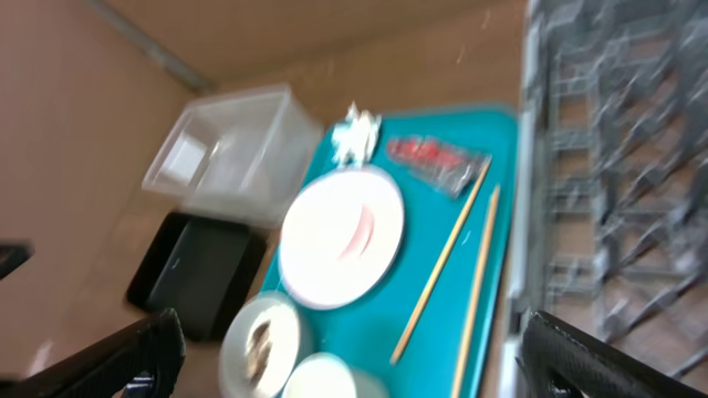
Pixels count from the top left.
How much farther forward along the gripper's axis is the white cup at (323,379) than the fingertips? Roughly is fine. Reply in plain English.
The axial distance from the jaws to the white cup at (323,379) is 14 cm.
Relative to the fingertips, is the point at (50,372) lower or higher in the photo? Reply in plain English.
In the photo, the point at (50,372) appears lower than the fingertips.
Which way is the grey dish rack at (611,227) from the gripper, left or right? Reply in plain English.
Aligning the TCP with the grey dish rack at (611,227) requires a shift to the right.
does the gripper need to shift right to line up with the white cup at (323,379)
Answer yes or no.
no
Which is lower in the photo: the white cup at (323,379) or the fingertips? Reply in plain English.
In the photo, the white cup at (323,379) appears lower than the fingertips.
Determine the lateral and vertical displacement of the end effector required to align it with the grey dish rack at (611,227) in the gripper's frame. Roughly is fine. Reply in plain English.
To line the gripper up with the grey dish rack at (611,227) in its own frame, it should move 22 cm to the right and 8 cm down.
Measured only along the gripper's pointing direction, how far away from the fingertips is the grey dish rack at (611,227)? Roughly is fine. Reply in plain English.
The forward distance from the fingertips along the gripper's pointing direction to the grey dish rack at (611,227) is 20 cm.
